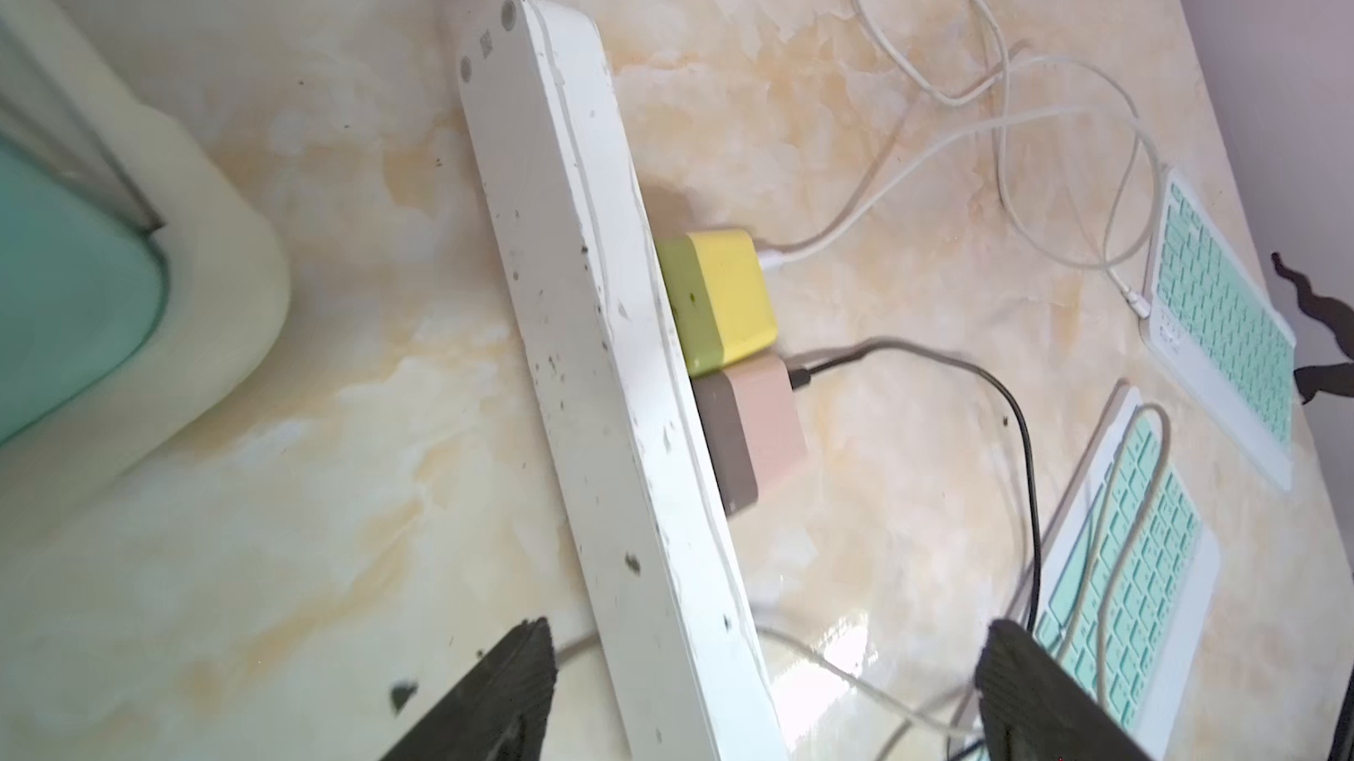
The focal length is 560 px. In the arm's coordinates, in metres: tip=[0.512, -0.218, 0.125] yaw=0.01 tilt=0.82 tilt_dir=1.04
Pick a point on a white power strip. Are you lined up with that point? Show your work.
White power strip: pixel (682, 651)
Spot straight below the gripper: (649, 593)
Gap right in the picture ≈ 0.009 m
Gap up in the picture ≈ -0.013 m
Picture right, in the arm's axes = (cos(yaw), sin(yaw)) = (cos(0.01), sin(0.01)) = (1.000, 0.010)
Picture up, in the arm's axes = (-sin(yaw), cos(yaw)) = (-0.010, 1.000)
Move = gap right × picture right + gap up × picture up = 0.009 × (1.000, 0.010) + (-0.013) × (-0.010, 1.000) = (0.009, -0.013) m
Goal = tip + move = (0.512, -0.218) + (0.009, -0.013) = (0.521, -0.231) m
Distance to move = √(0.009² + (-0.013)²) = 0.016 m
Lined up (within 0.02 m)? 0.016 < 0.02, so yes
